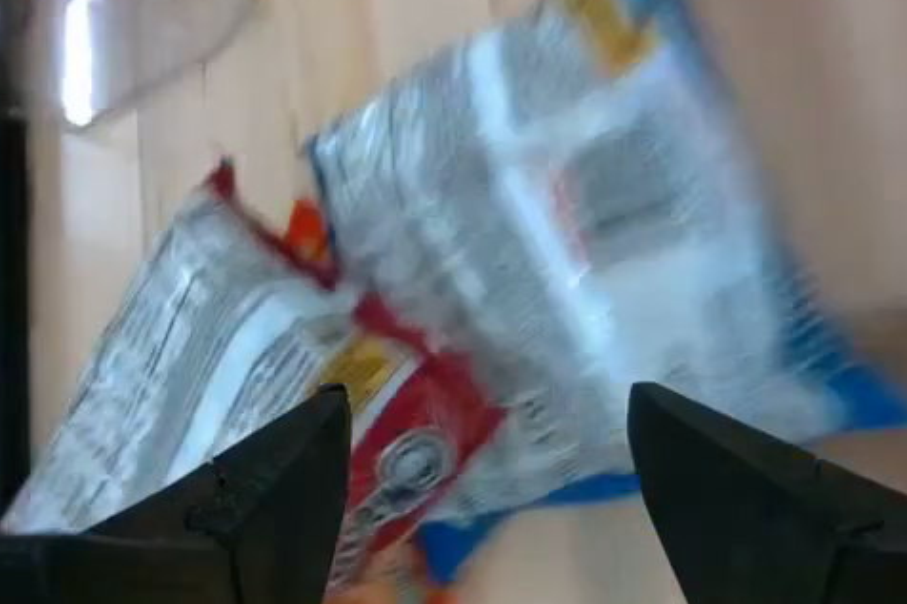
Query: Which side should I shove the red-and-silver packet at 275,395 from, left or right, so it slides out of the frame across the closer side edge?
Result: right
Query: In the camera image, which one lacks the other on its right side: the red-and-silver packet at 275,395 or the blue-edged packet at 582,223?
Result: the blue-edged packet
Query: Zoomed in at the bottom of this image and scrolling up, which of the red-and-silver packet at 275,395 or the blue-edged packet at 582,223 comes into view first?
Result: the red-and-silver packet
